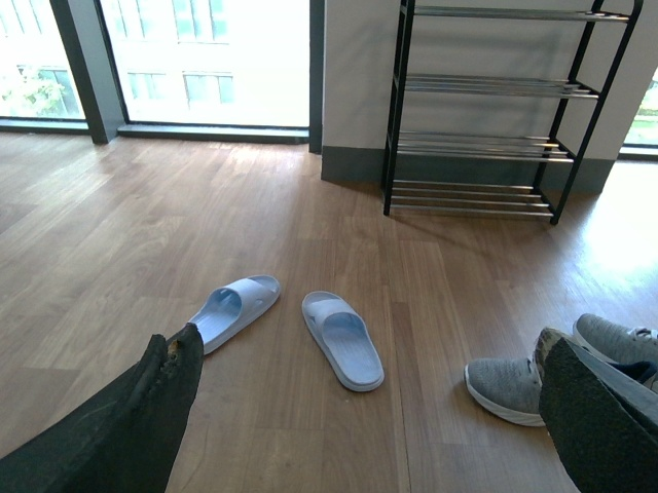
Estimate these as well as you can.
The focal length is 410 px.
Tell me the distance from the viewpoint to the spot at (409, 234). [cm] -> 108.5 centimeters
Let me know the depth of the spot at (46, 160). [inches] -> 60.1 inches
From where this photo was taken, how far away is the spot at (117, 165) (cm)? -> 148.7 centimeters
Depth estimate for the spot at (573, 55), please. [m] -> 1.094 meters
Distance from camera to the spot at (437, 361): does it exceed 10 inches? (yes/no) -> Yes
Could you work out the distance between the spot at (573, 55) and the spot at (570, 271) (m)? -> 0.602 meters
